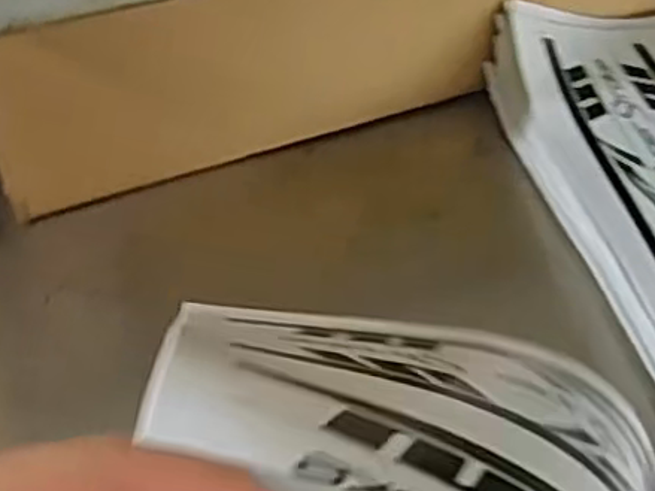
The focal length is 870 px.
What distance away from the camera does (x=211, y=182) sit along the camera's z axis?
2.010 ft

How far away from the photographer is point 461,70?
67.2 centimetres

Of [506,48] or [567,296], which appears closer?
[567,296]

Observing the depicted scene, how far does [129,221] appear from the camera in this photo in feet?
1.93

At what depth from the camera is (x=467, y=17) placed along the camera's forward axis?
2.147ft

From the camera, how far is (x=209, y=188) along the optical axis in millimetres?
609

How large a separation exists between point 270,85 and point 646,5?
0.31 m

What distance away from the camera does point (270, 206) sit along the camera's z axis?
2.004ft

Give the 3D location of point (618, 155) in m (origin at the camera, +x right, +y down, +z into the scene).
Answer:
(0.188, -0.062, 0.591)

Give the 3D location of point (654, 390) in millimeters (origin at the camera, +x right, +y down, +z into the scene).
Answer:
(173, 74, 508)

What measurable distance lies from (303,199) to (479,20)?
0.20 m

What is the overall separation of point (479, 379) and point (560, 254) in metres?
0.29

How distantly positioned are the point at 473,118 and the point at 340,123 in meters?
0.10

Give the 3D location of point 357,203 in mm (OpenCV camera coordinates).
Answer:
(19, -32, 619)

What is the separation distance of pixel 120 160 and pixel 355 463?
0.42 meters

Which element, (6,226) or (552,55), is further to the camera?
(552,55)

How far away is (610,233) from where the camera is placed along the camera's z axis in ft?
1.81

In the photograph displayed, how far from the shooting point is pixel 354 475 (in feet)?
0.67

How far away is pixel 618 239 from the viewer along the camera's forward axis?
21.63 inches

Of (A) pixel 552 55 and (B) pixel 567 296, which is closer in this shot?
(B) pixel 567 296

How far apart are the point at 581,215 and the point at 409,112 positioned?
0.16 meters
